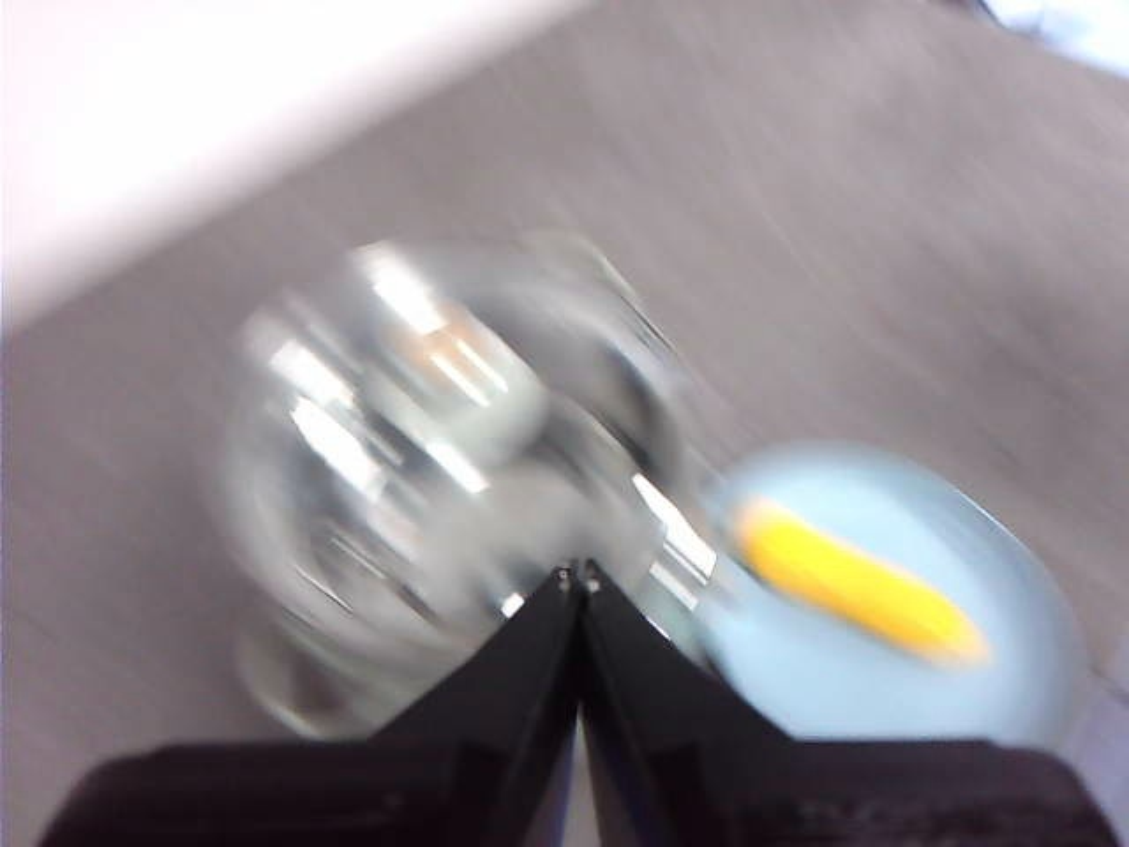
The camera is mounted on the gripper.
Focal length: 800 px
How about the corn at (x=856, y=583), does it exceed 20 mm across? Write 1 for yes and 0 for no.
1
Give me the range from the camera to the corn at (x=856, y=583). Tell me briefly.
463 mm from the camera.
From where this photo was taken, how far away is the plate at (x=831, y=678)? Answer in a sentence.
It's about 453 mm away.
